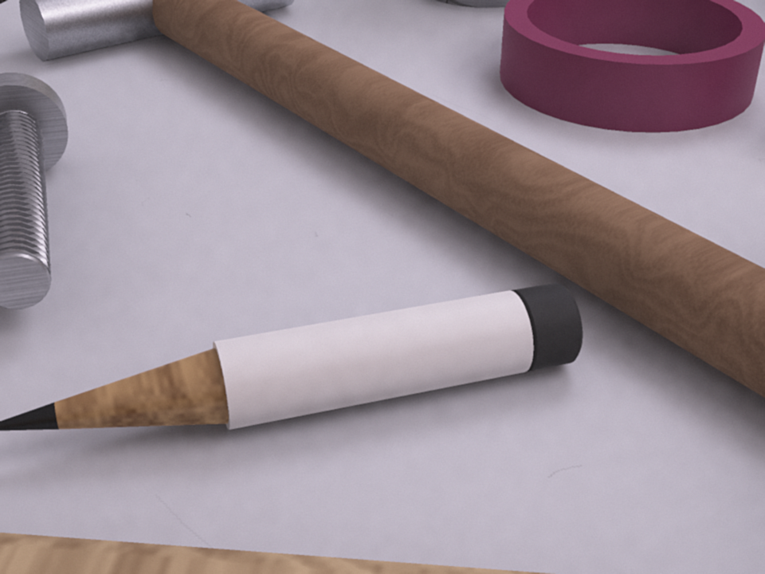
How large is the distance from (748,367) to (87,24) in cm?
28.1

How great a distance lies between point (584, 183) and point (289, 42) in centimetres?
13.0

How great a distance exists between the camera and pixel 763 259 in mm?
287

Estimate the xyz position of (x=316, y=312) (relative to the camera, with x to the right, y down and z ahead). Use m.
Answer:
(-0.016, 0.006, 0.264)

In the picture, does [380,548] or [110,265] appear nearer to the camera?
[380,548]

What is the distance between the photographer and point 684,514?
0.679 ft

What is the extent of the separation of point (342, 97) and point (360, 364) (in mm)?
128

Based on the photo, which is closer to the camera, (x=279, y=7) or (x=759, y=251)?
(x=759, y=251)

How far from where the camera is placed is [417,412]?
23.2 centimetres

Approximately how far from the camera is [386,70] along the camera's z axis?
0.400m

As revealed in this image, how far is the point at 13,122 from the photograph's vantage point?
0.306 metres

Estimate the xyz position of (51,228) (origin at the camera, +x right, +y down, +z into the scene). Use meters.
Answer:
(-0.094, -0.017, 0.299)

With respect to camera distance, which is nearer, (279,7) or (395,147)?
(395,147)

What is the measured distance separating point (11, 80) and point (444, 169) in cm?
13.0

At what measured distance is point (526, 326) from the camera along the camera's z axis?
9.16 inches

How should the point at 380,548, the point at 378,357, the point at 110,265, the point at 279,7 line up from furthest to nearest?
the point at 279,7 > the point at 110,265 > the point at 378,357 > the point at 380,548

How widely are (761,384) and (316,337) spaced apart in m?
0.096

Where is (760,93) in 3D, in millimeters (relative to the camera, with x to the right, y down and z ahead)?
(137, -70, 383)

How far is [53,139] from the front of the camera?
320 mm

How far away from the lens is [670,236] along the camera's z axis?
24.7 centimetres

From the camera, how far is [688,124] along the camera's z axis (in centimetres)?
35.5

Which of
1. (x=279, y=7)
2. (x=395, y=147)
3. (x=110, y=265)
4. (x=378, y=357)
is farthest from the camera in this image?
(x=279, y=7)

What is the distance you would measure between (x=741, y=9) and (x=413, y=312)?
0.226m
